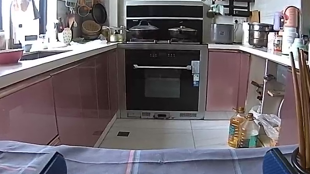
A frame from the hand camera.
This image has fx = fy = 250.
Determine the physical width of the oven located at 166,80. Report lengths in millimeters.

roughly 830 mm

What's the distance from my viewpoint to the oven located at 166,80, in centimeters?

Maybe 247.4 cm.

